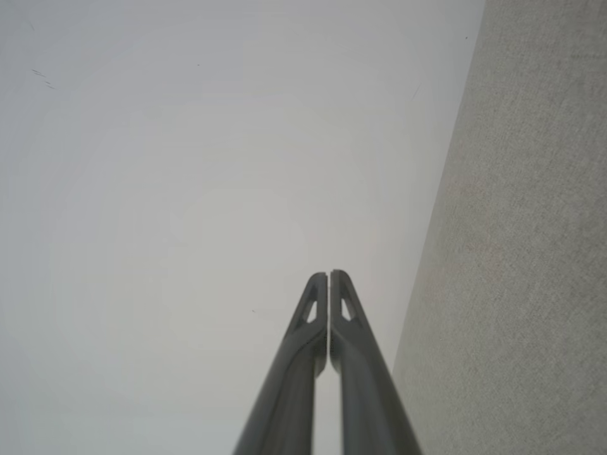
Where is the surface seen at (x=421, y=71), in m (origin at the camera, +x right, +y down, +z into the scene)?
(0.194, -0.258, 0.504)

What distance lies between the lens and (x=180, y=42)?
49.0 cm

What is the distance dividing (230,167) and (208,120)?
0.087m

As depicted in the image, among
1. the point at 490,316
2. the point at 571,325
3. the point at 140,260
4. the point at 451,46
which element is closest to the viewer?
the point at 571,325

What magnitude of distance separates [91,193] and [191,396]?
0.607 metres

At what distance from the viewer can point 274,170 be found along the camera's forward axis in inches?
23.22

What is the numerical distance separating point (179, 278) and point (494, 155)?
0.641 meters

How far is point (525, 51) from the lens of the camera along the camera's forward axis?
8.30 inches

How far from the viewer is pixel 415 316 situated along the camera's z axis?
438mm

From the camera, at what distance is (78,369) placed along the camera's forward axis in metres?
0.823

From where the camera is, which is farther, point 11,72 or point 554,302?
point 11,72

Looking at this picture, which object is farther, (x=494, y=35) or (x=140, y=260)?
(x=140, y=260)

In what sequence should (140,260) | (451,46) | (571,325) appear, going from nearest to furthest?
(571,325) → (451,46) → (140,260)

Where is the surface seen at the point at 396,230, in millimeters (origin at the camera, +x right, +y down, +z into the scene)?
(193, 7, 647)

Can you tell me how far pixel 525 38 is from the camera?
0.212 meters

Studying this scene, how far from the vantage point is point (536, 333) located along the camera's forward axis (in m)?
0.189

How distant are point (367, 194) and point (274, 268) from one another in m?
0.256

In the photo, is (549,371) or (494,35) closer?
(549,371)

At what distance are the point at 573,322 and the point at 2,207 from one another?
862 millimetres

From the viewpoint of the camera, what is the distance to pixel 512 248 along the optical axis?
0.217 metres

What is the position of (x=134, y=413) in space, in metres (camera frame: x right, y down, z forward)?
(-0.474, 0.525, 0.902)

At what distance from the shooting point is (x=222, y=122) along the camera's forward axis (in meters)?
0.548

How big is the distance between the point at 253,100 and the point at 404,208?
34.8 cm
